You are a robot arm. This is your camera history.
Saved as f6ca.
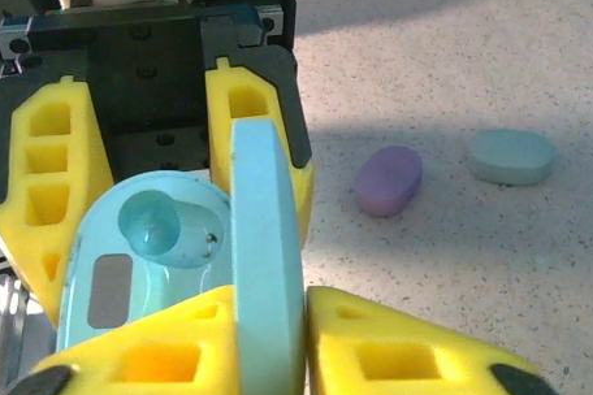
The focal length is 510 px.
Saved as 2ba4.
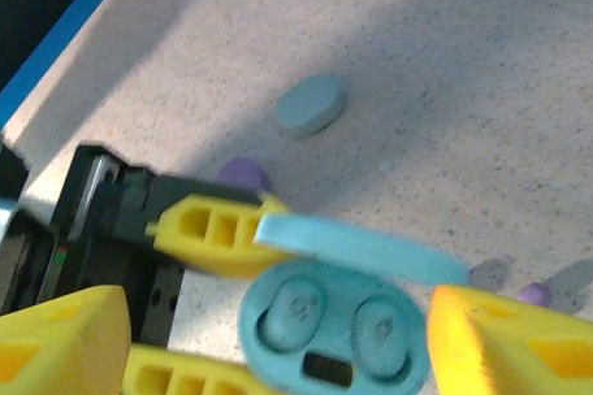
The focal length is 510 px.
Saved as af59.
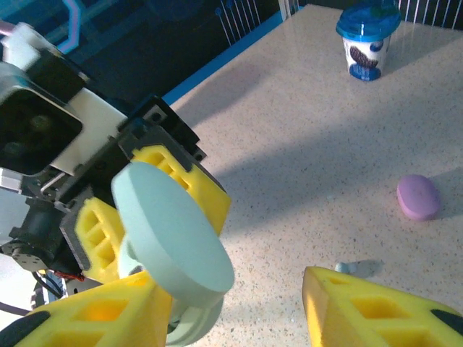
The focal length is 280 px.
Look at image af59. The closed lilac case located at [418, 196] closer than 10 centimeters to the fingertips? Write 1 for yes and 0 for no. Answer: 0
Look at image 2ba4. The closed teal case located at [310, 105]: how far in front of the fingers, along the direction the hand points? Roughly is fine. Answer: 32 centimeters.
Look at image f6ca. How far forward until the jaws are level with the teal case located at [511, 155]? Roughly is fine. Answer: 26 centimeters.
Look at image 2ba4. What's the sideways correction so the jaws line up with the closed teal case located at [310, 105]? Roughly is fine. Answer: Right by 3 centimeters.
